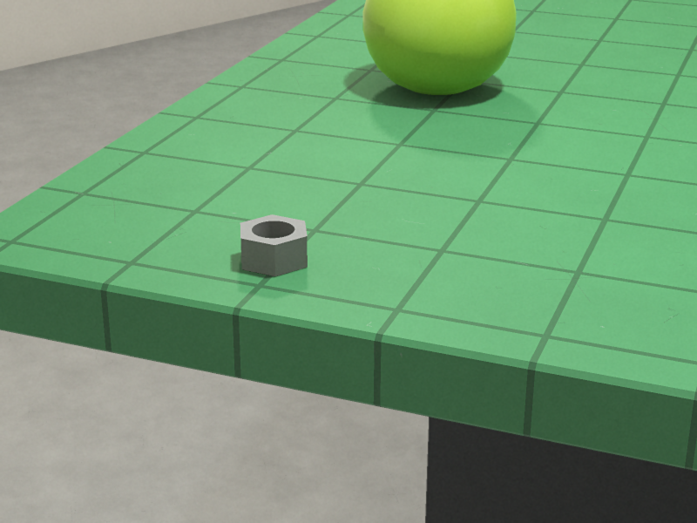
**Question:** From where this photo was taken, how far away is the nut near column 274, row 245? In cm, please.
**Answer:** 49.5 cm.

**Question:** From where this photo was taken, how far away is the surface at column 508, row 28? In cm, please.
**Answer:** 67.7 cm.

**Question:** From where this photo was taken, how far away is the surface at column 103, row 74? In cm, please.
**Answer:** 309.9 cm.

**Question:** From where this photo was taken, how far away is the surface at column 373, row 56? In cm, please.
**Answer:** 69.2 cm.

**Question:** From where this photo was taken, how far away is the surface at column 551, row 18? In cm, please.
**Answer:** 85.2 cm.

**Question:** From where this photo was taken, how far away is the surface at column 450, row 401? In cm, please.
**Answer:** 45.8 cm.

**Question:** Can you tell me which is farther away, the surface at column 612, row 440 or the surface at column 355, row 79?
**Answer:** The surface at column 355, row 79.

